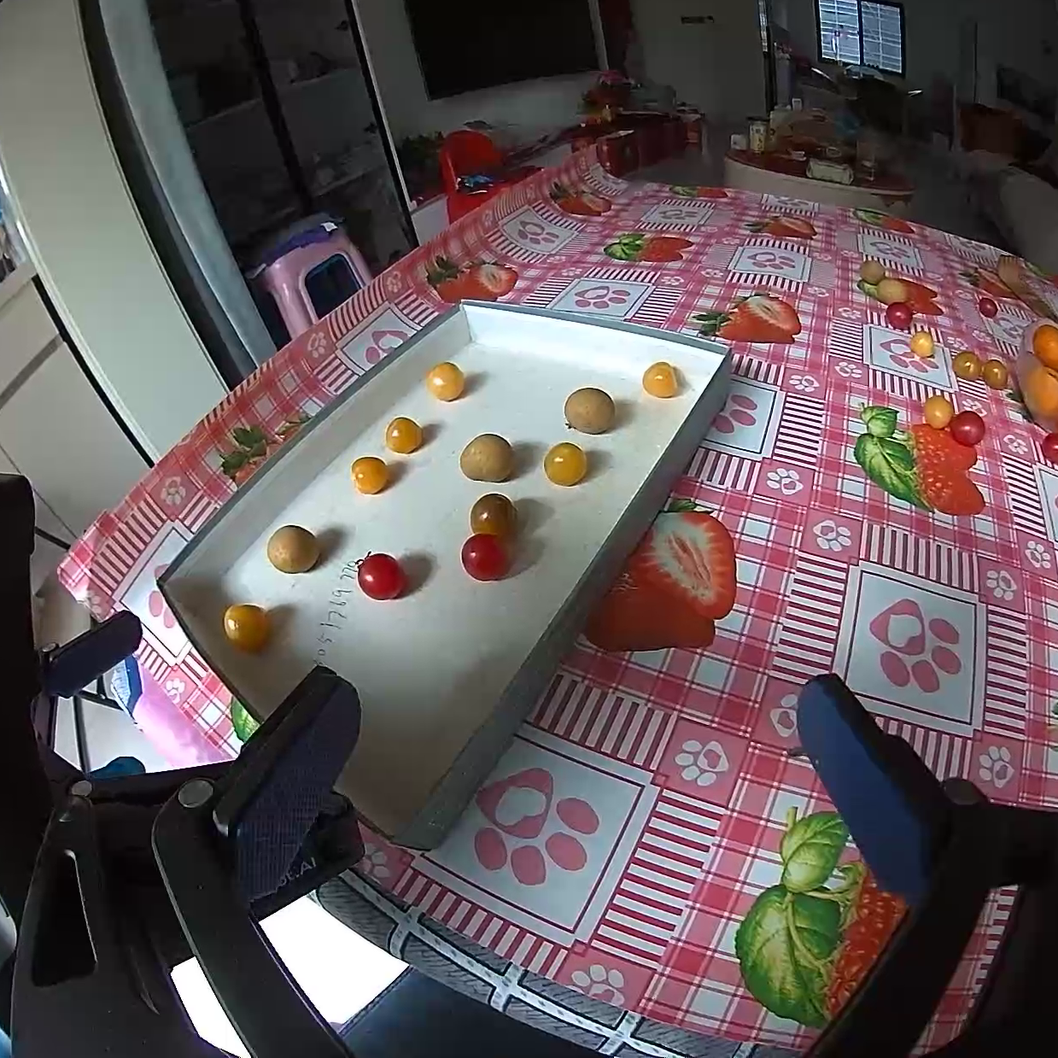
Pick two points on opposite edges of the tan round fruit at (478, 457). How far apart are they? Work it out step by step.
Physical size ≈ 2.8 cm
Edge pixels: (459, 457), (512, 457)
Size in the image = 512 - 459 = 53 px
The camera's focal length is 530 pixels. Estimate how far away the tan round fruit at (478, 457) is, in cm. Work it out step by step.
Depth = focal length · physical size / size in the image = 530 · 2.8 / 53 = 28.0 cm
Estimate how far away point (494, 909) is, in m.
0.151
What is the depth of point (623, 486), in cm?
26.5
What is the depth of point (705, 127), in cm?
322.5
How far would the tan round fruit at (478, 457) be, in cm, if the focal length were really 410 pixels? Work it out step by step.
Depth = focal length · physical size / size in the image = 410 · 2.8 / 53 = 21.7 cm
